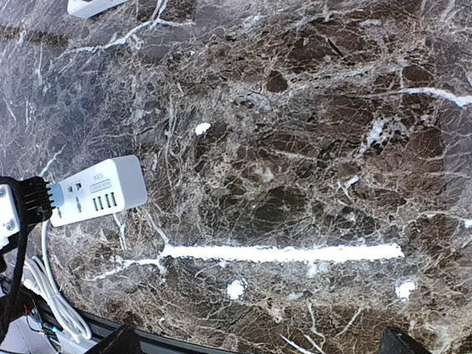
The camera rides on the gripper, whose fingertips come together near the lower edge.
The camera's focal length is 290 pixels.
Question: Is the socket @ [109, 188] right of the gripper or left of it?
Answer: Left.

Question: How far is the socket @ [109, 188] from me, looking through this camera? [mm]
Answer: About 235 millimeters.

